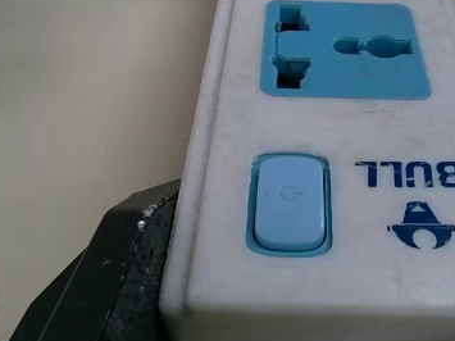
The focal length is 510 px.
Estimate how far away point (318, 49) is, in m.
0.105
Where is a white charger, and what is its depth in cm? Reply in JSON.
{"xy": [353, 250], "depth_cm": 7.4}
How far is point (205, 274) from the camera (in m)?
0.071
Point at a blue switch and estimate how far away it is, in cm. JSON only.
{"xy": [290, 194], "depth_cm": 7.9}
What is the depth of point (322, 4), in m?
0.117
